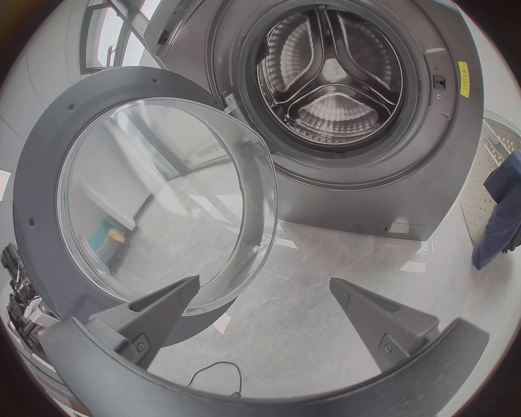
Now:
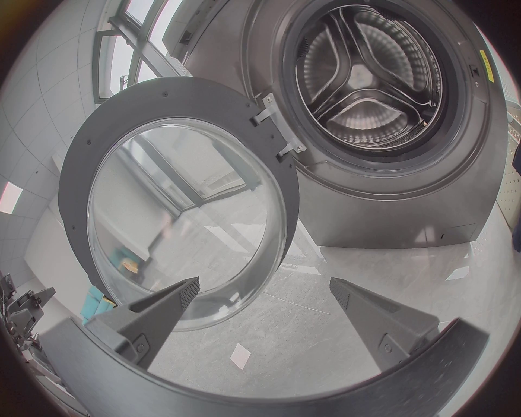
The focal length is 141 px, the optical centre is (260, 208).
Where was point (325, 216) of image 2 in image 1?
[281, 195]
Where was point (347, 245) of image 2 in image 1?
[303, 222]
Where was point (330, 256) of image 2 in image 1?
[289, 229]
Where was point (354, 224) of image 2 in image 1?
[305, 204]
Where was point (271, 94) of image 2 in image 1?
[231, 94]
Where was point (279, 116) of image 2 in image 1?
[238, 113]
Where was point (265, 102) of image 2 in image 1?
[227, 101]
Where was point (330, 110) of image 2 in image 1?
[301, 99]
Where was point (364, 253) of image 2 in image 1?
[316, 230]
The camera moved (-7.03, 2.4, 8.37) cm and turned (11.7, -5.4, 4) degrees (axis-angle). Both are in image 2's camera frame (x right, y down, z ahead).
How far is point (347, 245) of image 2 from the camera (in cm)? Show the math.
Same point in image 1: (303, 222)
Lens distortion: too large to triangulate
Estimated depth ≈ 43.8 cm
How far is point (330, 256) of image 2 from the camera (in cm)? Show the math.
Same point in image 1: (289, 229)
Lens distortion: too large to triangulate
Estimated depth ≈ 48.6 cm
